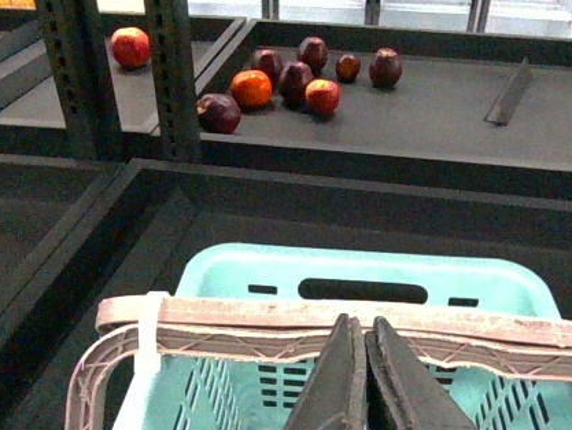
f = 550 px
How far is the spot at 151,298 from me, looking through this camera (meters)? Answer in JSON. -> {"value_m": 0.247}
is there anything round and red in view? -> yes, there is
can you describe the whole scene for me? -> a teal plastic basket with slotted sides is in the foreground, with a pale brown band running across it and dark gripper fingers at the bottom of the view. behind it is a dark shelf or rack with black uprights on the left. several round items that look like fruit, in red, orange and dark purple, sit on the grey surface at the back.
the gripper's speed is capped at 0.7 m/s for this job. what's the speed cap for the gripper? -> 0.7 m/s
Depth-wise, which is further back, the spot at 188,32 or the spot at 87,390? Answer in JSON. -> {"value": "spot at 188,32"}
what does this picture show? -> a teal plastic basket with a light brown strip across it sits in front of the gripper, with round red, orange and dark purple fruit-like items on a dark shelf behind.
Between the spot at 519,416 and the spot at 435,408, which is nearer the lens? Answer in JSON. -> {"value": "spot at 435,408"}
